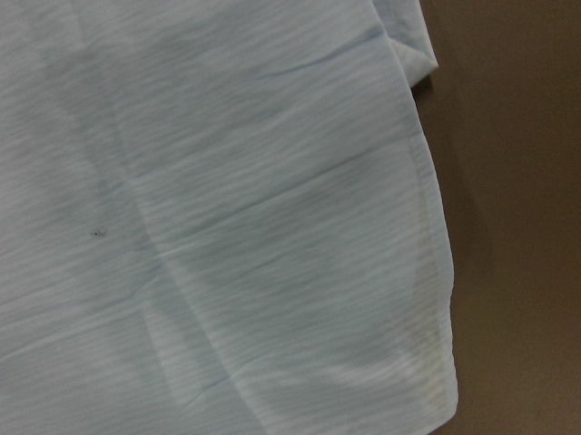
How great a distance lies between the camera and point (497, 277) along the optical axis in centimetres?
21.2

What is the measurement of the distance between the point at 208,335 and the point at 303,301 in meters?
0.05

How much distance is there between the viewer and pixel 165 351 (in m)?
0.23

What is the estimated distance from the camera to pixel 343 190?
0.721 ft

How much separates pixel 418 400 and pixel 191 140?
180mm

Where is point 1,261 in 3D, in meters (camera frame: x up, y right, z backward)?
(-0.027, -0.171, -0.246)

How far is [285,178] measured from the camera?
8.76 inches

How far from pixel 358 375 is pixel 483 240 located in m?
0.09

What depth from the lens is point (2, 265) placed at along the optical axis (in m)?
0.25

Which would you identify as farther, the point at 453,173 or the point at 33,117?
the point at 33,117

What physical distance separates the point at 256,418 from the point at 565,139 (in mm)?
211

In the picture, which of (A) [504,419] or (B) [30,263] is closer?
(A) [504,419]

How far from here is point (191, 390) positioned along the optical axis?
0.23m

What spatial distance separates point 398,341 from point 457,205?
0.08 m

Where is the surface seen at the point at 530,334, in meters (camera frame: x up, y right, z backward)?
(-0.060, 0.120, -0.210)

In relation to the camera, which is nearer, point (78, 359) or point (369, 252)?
point (369, 252)

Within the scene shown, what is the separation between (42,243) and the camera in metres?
0.24

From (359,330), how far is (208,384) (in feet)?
0.28

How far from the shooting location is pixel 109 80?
22.6cm

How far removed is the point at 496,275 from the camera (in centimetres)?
21.2

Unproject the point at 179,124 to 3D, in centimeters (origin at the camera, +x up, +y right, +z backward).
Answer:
(4.9, -6.0, -22.5)
